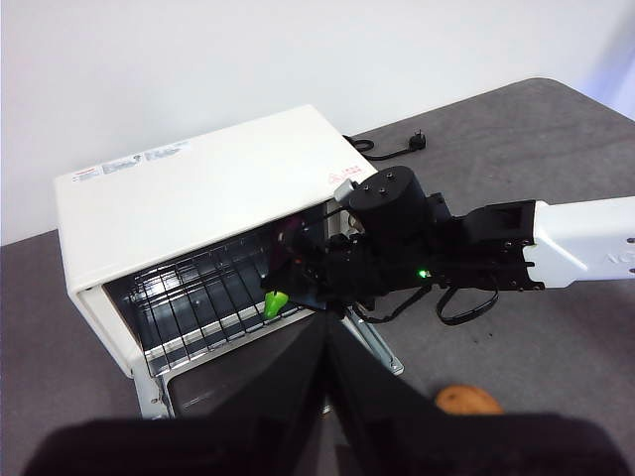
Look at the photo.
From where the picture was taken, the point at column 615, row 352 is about 59 centimeters away.
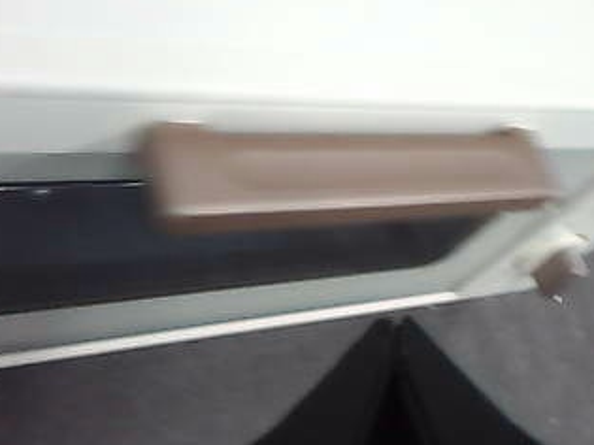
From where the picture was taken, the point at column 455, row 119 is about 25 centimeters away.
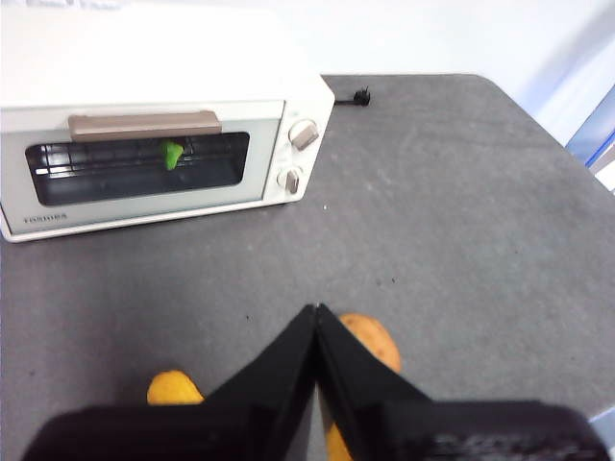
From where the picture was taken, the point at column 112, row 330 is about 47 centimeters away.
